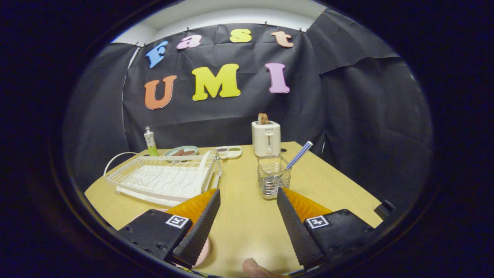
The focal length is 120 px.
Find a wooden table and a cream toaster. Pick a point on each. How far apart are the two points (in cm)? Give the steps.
Wooden table: pixel (247, 216), depth ≈ 23.9 cm
Cream toaster: pixel (266, 138), depth ≈ 53.8 cm
Offset across the image ≈ 22.7 cm
Depth offset = 53.8 − 23.9 = 29.9 cm
Total distance = √(offset across the image² + depth offset²) = √(22.7² + 29.9²) = 37.5 cm
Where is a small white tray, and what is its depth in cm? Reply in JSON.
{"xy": [229, 151], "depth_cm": 65.9}
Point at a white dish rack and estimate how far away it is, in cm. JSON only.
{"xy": [164, 179], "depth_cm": 36.2}
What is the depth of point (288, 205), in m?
0.097
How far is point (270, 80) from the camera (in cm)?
80.9
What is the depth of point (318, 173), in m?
0.388
